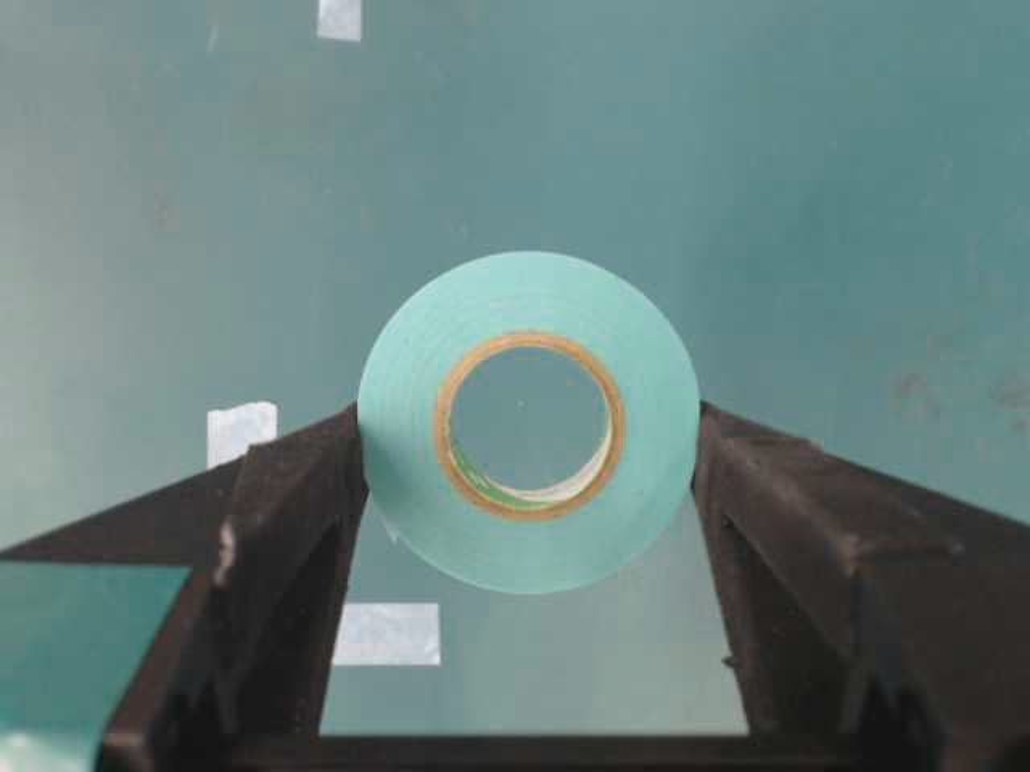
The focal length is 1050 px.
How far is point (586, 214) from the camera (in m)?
0.28
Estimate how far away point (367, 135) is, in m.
0.27
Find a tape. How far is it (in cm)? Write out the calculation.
Location: (502, 537)
Endpoints: (529, 253), (529, 592)
Size in pixels = 592 - 253 = 339 px
Real size ≈ 5.3 cm
Depth = focal length × real size / size in pixels = 1050 × 5.3 / 339 = 16.4 cm
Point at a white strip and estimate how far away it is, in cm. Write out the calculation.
Location: (380, 634)
Endpoints: (387, 603), (387, 665)
Size in pixels = 665 - 603 = 62 px
Real size ≈ 1.8 cm
Depth = focal length × real size / size in pixels = 1050 × 1.8 / 62 = 30.5 cm
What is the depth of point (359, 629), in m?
0.29
